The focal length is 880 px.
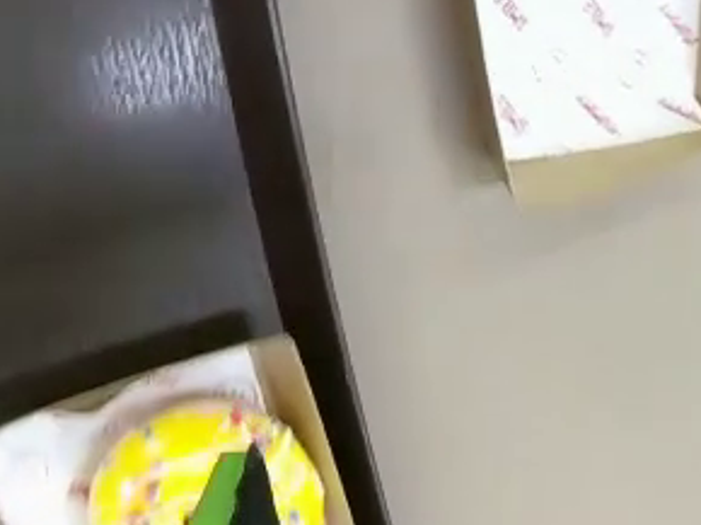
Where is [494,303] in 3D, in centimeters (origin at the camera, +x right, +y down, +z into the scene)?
(6.3, 1.8, 38.0)

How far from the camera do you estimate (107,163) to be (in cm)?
31.0

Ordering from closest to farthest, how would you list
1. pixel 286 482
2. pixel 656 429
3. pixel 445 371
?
pixel 286 482, pixel 445 371, pixel 656 429

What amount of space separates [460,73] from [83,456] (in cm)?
21.0

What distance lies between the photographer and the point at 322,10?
0.32 meters

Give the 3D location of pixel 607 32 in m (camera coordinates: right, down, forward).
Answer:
(0.111, -0.100, 0.361)

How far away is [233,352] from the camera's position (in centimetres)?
32.6

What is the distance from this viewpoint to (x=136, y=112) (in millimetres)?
309

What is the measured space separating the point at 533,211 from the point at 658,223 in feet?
0.23

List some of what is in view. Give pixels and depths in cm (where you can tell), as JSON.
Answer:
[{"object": "yellow donut", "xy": [187, 494]}, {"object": "empty box", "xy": [600, 3], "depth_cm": 35.6}]

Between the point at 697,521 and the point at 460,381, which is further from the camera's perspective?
the point at 697,521

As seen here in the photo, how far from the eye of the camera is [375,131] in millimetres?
343

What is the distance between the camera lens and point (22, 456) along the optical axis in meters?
0.30

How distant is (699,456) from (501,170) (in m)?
0.21

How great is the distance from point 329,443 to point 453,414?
0.206 feet

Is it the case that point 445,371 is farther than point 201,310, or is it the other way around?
point 445,371

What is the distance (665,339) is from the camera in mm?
418

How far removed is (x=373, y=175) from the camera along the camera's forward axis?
347mm
